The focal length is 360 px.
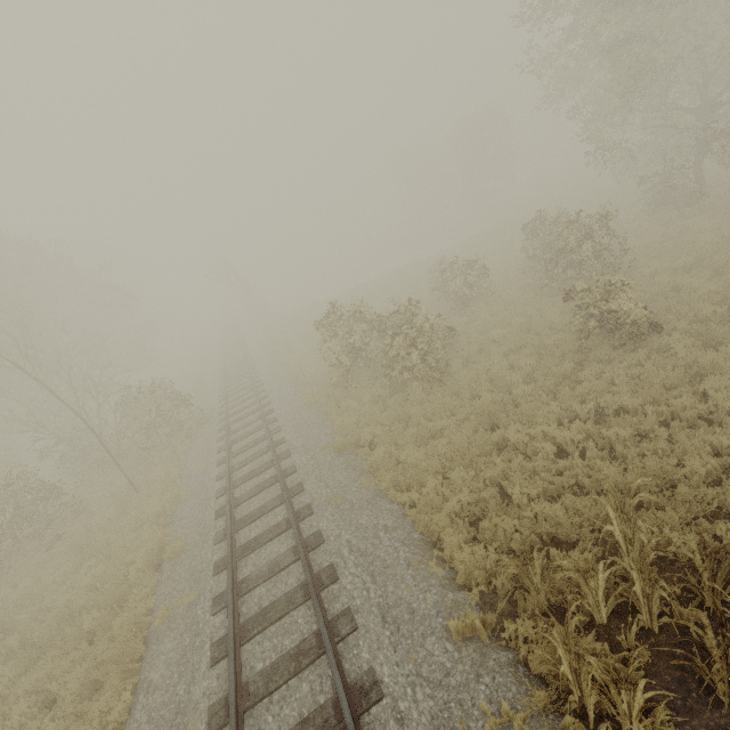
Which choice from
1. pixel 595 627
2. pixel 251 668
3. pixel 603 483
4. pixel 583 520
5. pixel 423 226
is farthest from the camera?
pixel 423 226

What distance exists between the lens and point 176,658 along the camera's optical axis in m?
6.78

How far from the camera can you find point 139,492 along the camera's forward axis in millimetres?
14188

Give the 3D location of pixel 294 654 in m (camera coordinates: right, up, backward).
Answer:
(-1.11, -4.56, -5.75)

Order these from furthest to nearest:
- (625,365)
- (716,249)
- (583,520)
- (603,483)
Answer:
(716,249) → (625,365) → (603,483) → (583,520)

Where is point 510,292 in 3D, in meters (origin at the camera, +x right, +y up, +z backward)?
(7.11, 3.54, -17.84)

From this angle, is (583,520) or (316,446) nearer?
(583,520)

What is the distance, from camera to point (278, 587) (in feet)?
23.2

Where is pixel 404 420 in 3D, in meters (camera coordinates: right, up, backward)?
(1.26, -1.76, -11.64)

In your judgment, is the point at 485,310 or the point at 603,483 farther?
the point at 485,310

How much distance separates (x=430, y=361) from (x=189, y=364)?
2799 cm

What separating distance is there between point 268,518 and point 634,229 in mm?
21722

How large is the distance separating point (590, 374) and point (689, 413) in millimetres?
2568

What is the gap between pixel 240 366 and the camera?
965 inches

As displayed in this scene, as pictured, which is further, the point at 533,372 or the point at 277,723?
the point at 533,372

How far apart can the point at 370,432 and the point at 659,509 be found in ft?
23.6

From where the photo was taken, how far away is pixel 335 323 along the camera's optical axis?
15.2m

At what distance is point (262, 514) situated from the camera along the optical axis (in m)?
9.26

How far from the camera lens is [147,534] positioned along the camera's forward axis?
11.3 meters

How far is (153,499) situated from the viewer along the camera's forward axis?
1276cm

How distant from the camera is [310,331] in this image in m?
27.2
